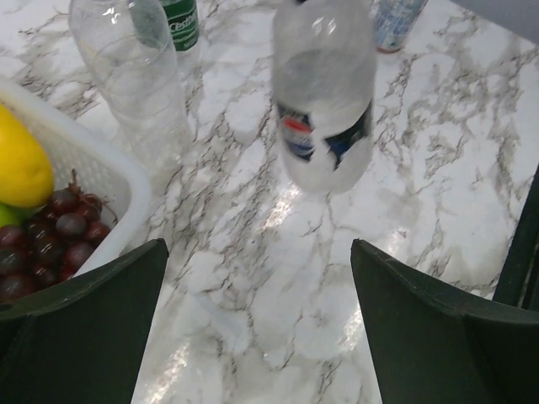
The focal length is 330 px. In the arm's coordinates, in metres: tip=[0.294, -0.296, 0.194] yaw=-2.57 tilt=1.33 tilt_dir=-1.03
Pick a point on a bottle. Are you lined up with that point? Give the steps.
Bottle: pixel (324, 45)
Going straight down, the gripper lands at: (244, 308)
Offset right in the image ≈ 0.030 m
Offset up in the image ≈ 0.090 m
Image right, in the arm's axes = (cos(yaw), sin(yaw)) = (cos(-2.57), sin(-2.57)) = (-0.841, -0.541)
Image up, in the arm's axes = (-sin(yaw), cos(yaw)) = (0.541, -0.841)
Move = offset right · image right + offset up · image up = 0.030 · (-0.841, -0.541) + 0.090 · (0.541, -0.841) = (0.023, -0.092) m
Target = tip + move = (0.294, -0.296) + (0.023, -0.092) = (0.317, -0.388) m
Length of the move = √(0.023² + (-0.092)²) = 0.095 m
Lined up (within 0.02 m)? 0.095 ≥ 0.02, so no
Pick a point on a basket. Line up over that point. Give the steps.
Basket: pixel (107, 174)
Going straight down, the gripper lands at: (244, 308)
Offset right in the image ≈ -0.108 m
Offset up in the image ≈ 0.081 m
Image right, in the arm's axes = (cos(yaw), sin(yaw)) = (cos(-2.57), sin(-2.57)) = (-0.841, -0.541)
Image up, in the arm's axes = (-sin(yaw), cos(yaw)) = (0.541, -0.841)
Move = offset right · image right + offset up · image up = -0.108 · (-0.841, -0.541) + 0.081 · (0.541, -0.841) = (0.135, -0.010) m
Target = tip + move = (0.294, -0.296) + (0.135, -0.010) = (0.429, -0.306) m
Length of the move = √(0.135² + (-0.010)²) = 0.135 m
Lined up to begin with (within 0.02 m)? 0.135 ≥ 0.02, so no
